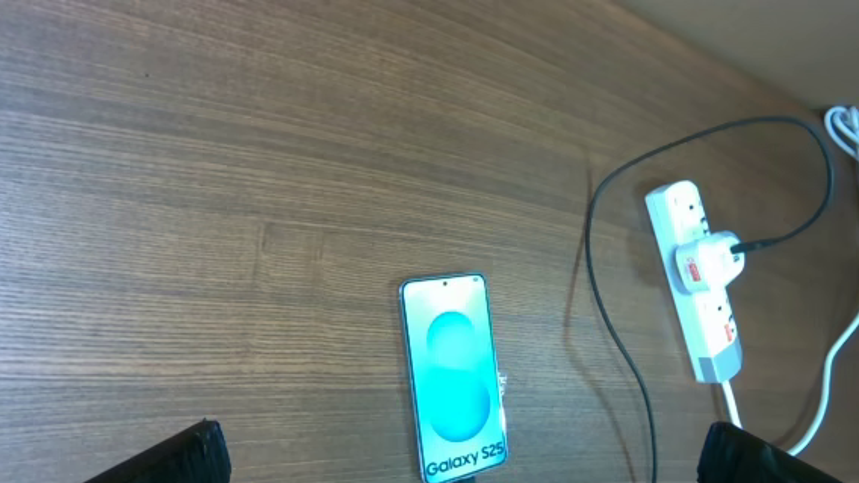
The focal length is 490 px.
> Starting a slow downward pan at the top of the picture, which would a viewer see before the other: the white socket strip or the phone?
the white socket strip
> Suppose I rotate this shot 90° clockwise to make it portrait. Will the phone sit higher or lower in the frame than the white socket strip?
higher
> Which way, left or right, should the white socket strip be pushed, as seen from the camera, to bring it to the middle of the picture?
left
> Treating the image as a 2D array with row 0 at the bottom, is the white socket strip in a lower-numbered row than the phone?
no
